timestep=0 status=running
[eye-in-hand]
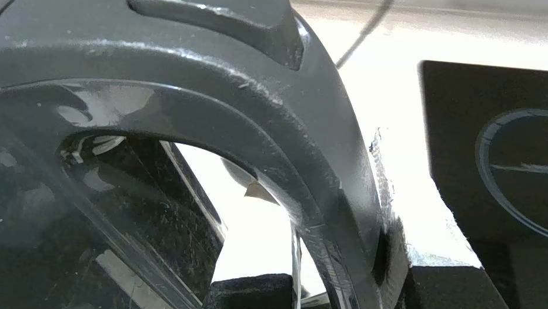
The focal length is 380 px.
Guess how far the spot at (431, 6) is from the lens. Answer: 54.7 centimetres.
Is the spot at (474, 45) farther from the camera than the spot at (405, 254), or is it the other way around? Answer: The spot at (474, 45).
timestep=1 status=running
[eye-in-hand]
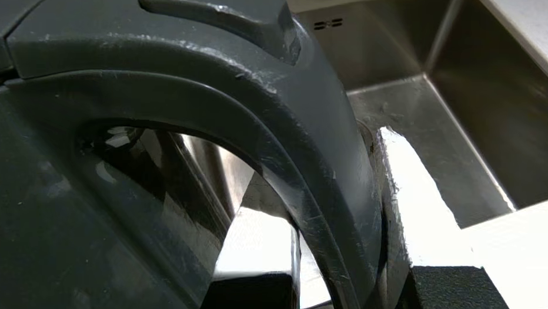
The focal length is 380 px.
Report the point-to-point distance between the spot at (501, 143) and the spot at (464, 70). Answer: 14.7 centimetres.
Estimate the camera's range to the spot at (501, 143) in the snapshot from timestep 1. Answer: 62.1 centimetres.
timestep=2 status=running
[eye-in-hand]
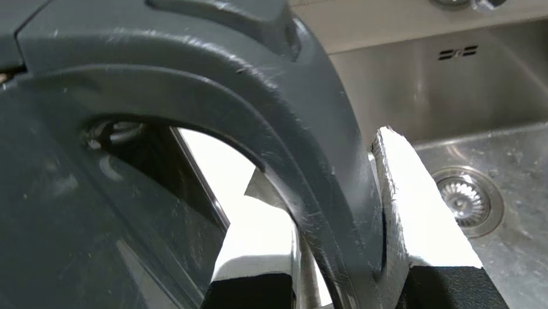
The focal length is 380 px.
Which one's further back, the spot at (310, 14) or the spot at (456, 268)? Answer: The spot at (310, 14).
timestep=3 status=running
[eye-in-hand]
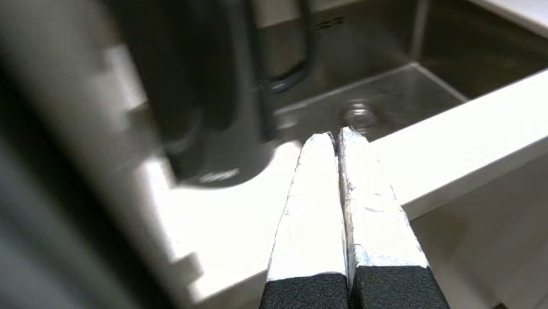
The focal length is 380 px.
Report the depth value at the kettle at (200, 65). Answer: 34.5 centimetres.
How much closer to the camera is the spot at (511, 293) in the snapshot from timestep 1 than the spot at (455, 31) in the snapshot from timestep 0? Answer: 21.2 centimetres.
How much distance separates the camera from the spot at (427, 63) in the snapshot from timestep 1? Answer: 76.3 centimetres.
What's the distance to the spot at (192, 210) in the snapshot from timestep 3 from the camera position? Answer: 42.4 centimetres.
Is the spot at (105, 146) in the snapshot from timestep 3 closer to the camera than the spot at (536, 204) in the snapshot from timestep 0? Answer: Yes.
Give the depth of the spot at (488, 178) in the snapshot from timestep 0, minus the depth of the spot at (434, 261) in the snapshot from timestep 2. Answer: 34.6 centimetres.
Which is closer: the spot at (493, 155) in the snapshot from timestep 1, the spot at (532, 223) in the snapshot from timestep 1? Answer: The spot at (532, 223) in the snapshot from timestep 1.
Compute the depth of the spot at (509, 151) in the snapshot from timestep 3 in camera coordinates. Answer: 42.9 centimetres.
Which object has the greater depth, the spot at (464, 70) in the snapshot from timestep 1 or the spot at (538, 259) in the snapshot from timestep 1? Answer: The spot at (464, 70) in the snapshot from timestep 1.
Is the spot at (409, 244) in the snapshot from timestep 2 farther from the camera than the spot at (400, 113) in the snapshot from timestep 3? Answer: No.
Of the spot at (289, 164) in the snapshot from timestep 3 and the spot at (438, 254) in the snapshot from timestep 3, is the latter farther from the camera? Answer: Yes.
